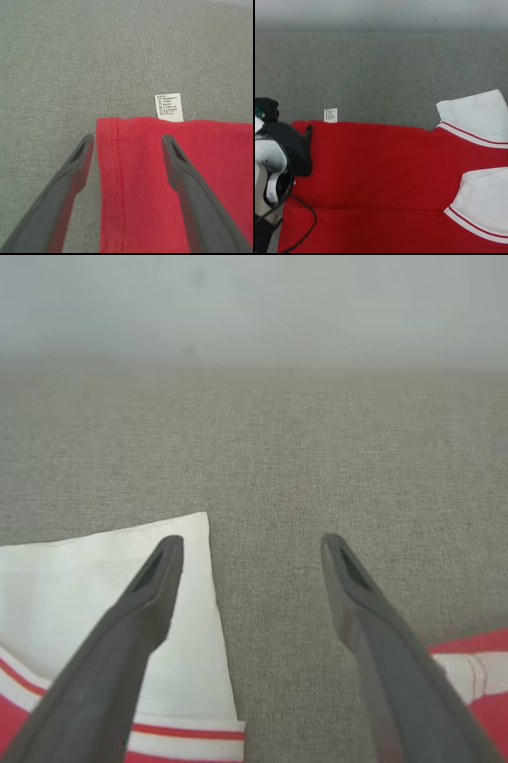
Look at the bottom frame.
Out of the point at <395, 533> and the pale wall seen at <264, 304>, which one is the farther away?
pale wall seen at <264, 304>
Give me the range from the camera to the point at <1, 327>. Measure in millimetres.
429
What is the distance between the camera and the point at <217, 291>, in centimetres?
36.8
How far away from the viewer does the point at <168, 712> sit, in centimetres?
16.9
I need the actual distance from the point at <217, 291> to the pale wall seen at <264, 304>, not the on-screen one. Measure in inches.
2.1
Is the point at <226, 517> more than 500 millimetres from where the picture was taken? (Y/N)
N
